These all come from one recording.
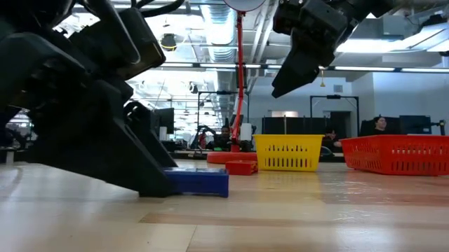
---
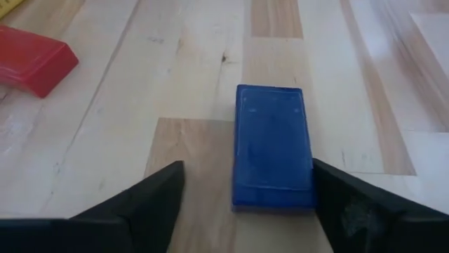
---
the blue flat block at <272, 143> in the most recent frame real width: 3.1 cm
